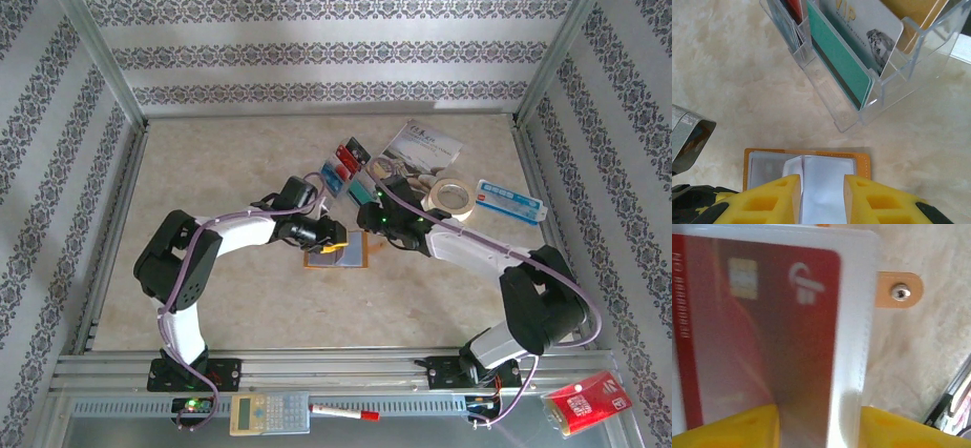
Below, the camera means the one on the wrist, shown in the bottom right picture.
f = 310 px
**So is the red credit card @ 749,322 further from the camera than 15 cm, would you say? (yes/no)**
no

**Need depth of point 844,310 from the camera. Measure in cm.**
6.9 cm

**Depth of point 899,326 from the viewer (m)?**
0.258 m

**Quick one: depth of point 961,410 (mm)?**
562 mm

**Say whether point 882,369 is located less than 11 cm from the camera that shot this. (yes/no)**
no

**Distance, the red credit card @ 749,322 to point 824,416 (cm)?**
3.2 cm

